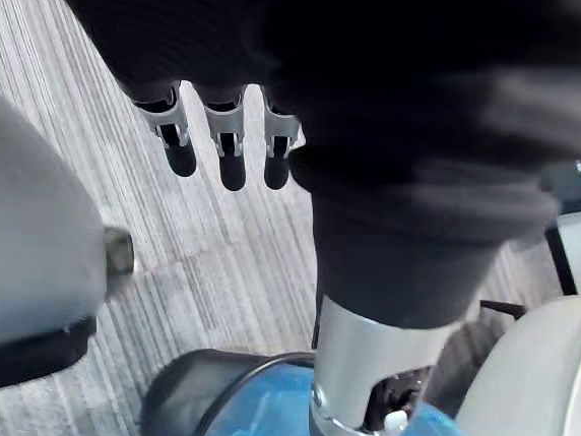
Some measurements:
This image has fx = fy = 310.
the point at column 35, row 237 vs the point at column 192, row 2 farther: point at column 35, row 237
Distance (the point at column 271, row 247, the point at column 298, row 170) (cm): 49.0
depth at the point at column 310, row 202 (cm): 63.3
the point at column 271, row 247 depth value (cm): 55.7
